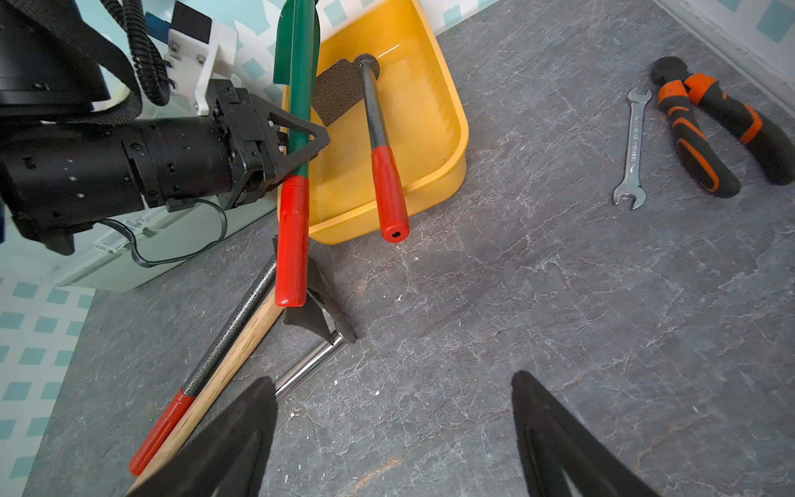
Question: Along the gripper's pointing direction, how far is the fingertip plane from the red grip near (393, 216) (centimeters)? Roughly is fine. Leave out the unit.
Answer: 16

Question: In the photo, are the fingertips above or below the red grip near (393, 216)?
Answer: below

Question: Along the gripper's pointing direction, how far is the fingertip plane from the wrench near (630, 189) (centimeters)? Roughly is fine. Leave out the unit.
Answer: 20

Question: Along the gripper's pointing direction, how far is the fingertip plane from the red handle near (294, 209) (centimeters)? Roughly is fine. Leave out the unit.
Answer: 17

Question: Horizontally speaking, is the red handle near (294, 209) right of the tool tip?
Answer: no

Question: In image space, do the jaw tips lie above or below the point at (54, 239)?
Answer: below

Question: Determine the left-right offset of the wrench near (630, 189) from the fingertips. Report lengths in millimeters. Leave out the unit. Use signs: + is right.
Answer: 227

